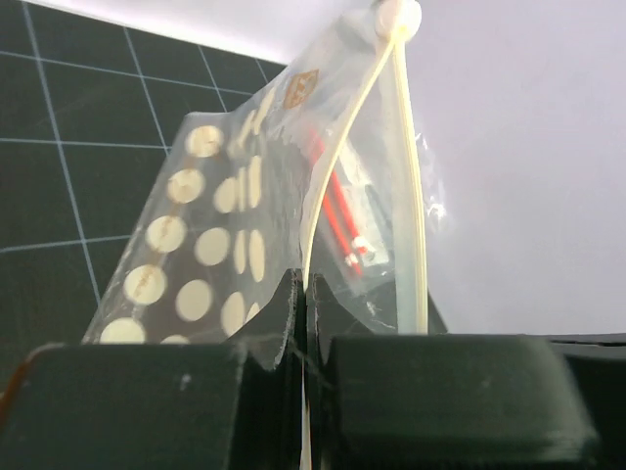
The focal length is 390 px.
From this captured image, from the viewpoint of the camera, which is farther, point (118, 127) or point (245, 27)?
point (245, 27)

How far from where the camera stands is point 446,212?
0.626m

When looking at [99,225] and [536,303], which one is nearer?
[99,225]

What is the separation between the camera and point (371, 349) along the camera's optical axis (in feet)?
0.112

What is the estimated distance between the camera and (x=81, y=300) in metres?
0.311

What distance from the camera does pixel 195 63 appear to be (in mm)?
535

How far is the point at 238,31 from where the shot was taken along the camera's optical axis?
23.43 inches

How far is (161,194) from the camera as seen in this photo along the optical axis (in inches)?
15.77

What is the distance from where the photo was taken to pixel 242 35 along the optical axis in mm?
605

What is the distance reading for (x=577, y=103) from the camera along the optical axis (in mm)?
482

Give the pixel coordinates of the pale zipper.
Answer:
(420, 226)

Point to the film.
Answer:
(220,230)

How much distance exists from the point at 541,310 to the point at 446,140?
0.291 metres

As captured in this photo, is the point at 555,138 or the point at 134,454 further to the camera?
the point at 555,138

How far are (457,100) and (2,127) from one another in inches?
22.56

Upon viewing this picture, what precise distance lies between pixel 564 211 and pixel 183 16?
1.923ft

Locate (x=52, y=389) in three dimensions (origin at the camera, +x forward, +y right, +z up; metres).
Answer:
(0.031, -0.022, -0.013)

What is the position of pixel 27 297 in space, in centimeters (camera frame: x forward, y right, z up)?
(29.1, -21.9, -4.6)
